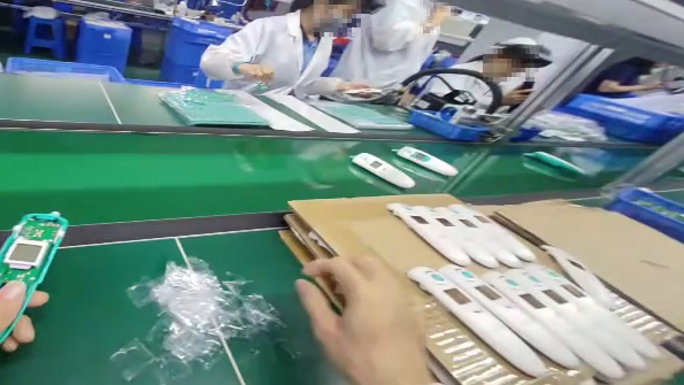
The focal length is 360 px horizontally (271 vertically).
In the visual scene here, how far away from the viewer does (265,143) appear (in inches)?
61.55

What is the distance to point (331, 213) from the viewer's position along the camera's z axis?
56.0cm

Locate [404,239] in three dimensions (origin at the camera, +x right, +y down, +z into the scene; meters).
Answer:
(0.072, 0.077, 0.563)

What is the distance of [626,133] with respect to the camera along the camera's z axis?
109.94 inches

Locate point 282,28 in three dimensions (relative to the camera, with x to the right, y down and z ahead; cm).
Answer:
(-17.0, -73.7, 115.7)

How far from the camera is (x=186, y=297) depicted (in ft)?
1.199

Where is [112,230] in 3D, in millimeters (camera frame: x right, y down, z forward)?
(-266, 71, 387)

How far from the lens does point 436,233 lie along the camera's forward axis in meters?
0.602

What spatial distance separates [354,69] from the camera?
1.675 m

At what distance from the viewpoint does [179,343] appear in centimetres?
32.9

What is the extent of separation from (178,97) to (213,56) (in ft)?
1.089

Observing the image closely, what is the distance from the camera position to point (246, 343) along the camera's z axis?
369mm

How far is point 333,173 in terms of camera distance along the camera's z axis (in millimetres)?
2084
